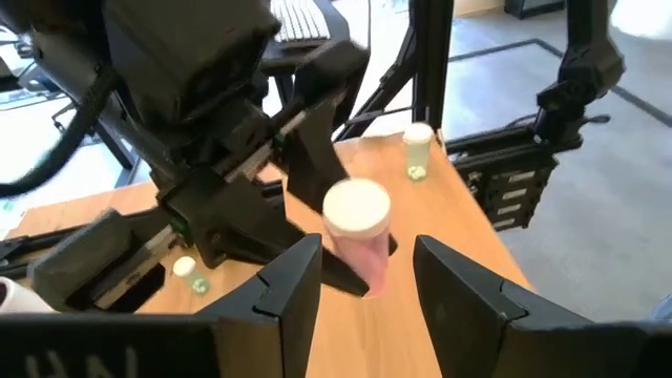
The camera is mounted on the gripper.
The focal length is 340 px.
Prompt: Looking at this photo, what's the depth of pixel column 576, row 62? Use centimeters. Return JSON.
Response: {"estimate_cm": 48.1}

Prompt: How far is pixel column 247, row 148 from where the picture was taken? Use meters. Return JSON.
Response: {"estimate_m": 0.162}

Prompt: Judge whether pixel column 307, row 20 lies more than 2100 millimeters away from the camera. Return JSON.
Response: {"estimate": false}

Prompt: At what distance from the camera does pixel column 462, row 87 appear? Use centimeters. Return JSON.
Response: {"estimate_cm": 227.0}

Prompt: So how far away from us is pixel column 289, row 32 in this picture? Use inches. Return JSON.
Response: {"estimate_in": 33.3}

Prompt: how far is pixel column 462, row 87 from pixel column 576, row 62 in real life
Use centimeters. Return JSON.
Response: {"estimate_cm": 192.5}

